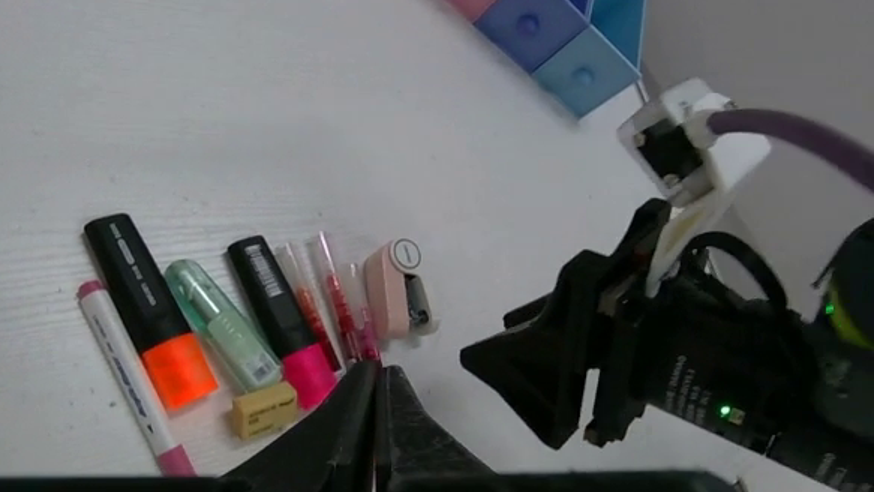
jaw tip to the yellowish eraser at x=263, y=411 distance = 6.8 in
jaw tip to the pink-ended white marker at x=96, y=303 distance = 7.7 in
